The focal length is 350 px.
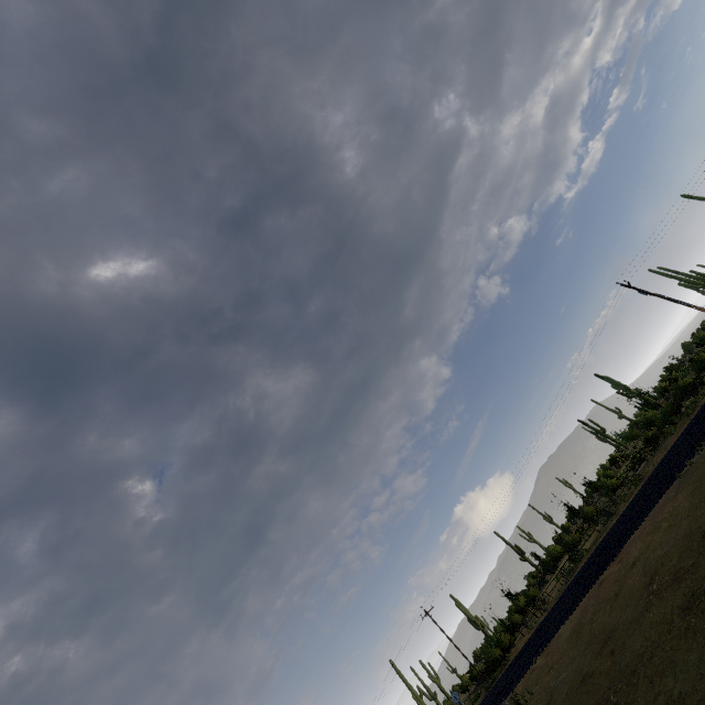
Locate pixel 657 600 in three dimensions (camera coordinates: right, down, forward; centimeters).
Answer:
(967, 789, 1120)

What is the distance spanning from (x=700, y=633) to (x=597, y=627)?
878 centimetres

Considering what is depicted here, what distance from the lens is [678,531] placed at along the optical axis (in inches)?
514

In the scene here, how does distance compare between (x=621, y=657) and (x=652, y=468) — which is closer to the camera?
(x=621, y=657)

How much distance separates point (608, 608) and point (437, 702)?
64.9 metres

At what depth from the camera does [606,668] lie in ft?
38.5

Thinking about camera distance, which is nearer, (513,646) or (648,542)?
(648,542)

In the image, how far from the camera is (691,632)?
8.48 meters

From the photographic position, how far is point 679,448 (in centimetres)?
2070

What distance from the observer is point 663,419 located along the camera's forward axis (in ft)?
89.6

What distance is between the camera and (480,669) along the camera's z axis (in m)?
45.2

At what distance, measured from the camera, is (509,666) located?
95.8 feet

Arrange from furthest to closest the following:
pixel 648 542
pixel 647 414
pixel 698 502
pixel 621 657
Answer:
pixel 647 414
pixel 648 542
pixel 698 502
pixel 621 657

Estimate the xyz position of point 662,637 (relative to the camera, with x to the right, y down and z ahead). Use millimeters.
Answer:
(8433, 7744, 9586)

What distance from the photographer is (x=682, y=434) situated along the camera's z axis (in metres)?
22.6

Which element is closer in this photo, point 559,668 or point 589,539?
point 559,668

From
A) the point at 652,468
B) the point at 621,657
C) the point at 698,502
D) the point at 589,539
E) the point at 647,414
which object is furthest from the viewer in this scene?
the point at 647,414

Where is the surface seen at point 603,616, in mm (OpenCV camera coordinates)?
(10703, 11267, 15055)

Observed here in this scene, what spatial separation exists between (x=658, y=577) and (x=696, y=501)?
3.32m

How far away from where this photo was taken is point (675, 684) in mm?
7797

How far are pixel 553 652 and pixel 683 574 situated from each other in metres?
12.1

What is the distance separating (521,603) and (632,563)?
33.4 m

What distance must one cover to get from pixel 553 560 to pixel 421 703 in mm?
33926
